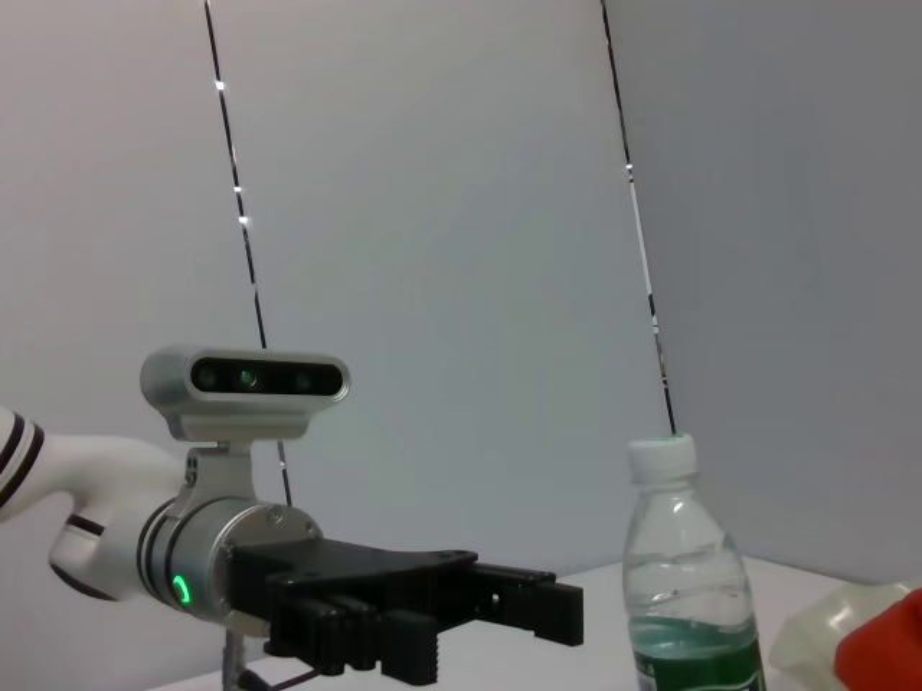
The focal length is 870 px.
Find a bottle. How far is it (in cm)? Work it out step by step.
Pixel: (686, 583)
Endpoints: (624, 577), (741, 559)
Size in pixels = sqrt((741 - 624)^2 + (577 - 559)^2) = 118 px
Physical size ≈ 5.6 cm
Depth = focal length * physical size / size in pixels = 870 * 5.6 / 118 = 41.3 cm
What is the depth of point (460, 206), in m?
0.882
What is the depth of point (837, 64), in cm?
66.9
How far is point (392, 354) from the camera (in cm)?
85.2
